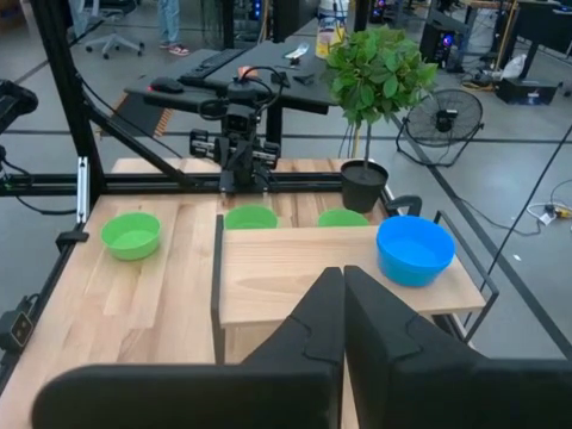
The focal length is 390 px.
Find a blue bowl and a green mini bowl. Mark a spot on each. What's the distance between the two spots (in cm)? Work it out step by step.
Blue bowl: pixel (414, 242), depth: about 64.6 cm
Green mini bowl: pixel (340, 216), depth: about 90.8 cm
Gap in the image plane: about 11.0 cm
Depth gap = 90.8 - 64.6 = 26.2 cm
Straight-line distance = sqrt(gap in the image plane^2 + depth gap^2) = sqrt(11.0^2 + 26.2^2) = 28.4 cm
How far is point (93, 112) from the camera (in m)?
0.841
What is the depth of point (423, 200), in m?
2.537
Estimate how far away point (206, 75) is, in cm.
142.8
